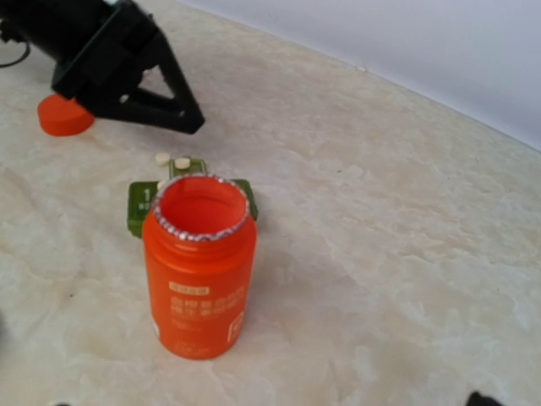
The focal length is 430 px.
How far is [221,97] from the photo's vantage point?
445mm

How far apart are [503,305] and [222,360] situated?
0.21m

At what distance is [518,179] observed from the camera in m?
0.42

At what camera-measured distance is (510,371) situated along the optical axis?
25.5cm

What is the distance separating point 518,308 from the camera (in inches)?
11.62

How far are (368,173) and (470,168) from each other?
0.12 m

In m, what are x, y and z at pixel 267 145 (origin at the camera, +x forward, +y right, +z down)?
(0.394, 0.001, -0.053)

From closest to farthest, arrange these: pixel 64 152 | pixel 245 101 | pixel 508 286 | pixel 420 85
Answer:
pixel 508 286 → pixel 64 152 → pixel 245 101 → pixel 420 85

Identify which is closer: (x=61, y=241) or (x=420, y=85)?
(x=61, y=241)

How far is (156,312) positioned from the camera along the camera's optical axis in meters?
0.21

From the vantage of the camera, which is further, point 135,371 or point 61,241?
point 61,241

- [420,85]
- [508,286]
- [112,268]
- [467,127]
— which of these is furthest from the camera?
[420,85]

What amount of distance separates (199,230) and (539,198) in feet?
1.21

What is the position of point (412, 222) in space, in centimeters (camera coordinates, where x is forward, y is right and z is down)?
(34.7, 12.2, 1.6)

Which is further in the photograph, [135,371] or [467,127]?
[467,127]

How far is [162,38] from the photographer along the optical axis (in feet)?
0.80

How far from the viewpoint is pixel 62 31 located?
0.23 metres

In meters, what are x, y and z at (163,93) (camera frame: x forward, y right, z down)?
(0.436, -0.107, -0.115)

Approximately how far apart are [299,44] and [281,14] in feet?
0.17

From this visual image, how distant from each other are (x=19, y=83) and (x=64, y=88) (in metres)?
0.26

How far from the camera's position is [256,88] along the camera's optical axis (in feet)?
1.54

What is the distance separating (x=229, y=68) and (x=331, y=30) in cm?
17.7

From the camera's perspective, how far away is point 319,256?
0.31 metres
